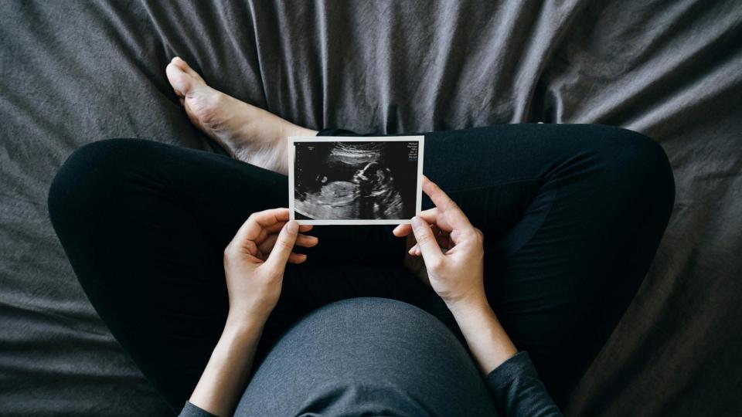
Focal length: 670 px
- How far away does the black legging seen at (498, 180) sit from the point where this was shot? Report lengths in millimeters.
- 765 mm
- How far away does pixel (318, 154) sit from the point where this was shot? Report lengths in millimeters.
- 738 mm
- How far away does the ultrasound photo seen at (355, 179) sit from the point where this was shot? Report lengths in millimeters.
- 743 mm
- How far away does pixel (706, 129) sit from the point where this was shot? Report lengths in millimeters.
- 848 mm
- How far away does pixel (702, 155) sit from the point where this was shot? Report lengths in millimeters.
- 847 mm
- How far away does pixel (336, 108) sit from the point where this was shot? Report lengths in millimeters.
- 894 mm
